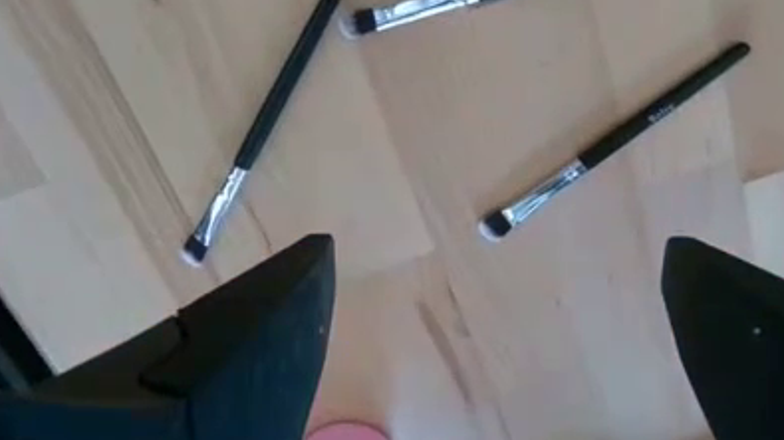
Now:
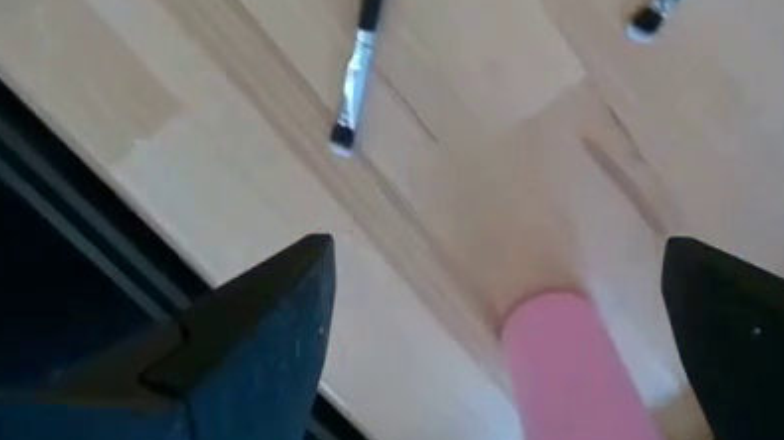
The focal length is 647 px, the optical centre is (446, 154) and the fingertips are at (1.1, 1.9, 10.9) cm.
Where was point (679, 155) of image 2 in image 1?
[500, 337]
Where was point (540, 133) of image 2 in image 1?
[382, 288]
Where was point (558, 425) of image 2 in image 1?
out of view
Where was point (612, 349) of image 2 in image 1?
out of view
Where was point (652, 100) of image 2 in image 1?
[486, 287]
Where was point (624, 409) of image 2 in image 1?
out of view
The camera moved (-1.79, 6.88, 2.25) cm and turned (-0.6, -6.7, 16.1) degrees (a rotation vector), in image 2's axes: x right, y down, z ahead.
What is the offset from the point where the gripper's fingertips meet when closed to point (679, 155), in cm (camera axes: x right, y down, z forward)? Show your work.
In image 1: (500, 337)
Lens distortion: small
With the camera's turn undone = (500, 337) rotated by (0.6, 6.7, -16.1) degrees = (625, 300)
Disparity in y = 300 - 155 = 145 px
Pixels from centre = 300 - 154 = 146 px
Depth = (focal length × move down - pixels from centre × move ahead) / disparity = (647 × 6.88 - 146 × 2.25) / 145 = (4451.36 - 328.5) / 145 = 4122.86 / 145 = 28.4 cm
Right of the camera = (x - centre x) × depth / focal length = (679 - 446) × 28.4 / 647 = 10.2 cm
Down from the camera = (y - centre y) × depth / focal length = (155 - 154) × 28.4 / 647 = 0.0 cm
Offset = (right, down, depth) - fingertips = (10.2, 0.0, 28.4) - (1.1, 1.9, 10.9) = (9.1, -1.9, 17.5) cm
Would closing now pinch that exact spot? no
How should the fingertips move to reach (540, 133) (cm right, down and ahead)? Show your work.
In image 1: (382, 288)
Lens distortion: small
With the camera's turn undone = (382, 288) rotated by (0.6, 6.7, -16.1) degrees = (495, 283)
Disparity in y = 283 - 133 = 150 px
Pixels from centre = 283 - 154 = 129 px
Depth = (focal length × move down - pixels from centre × move ahead) / disparity = (647 × 6.88 - 129 × 2.25) / 150 = (4451.36 - 290.25) / 150 = 4161.11 / 150 = 27.7 cm
Right of the camera = (x - centre x) × depth / focal length = (540 - 446) × 27.7 / 647 = 4.0 cm
Down from the camera = (y - centre y) × depth / focal length = (133 - 154) × 27.7 / 647 = -0.9 cm
Offset = (right, down, depth) - fingertips = (4.0, -0.9, 27.7) - (1.1, 1.9, 10.9) = (2.9, -2.8, 16.8) cm
Would closing now pinch that exact spot? no
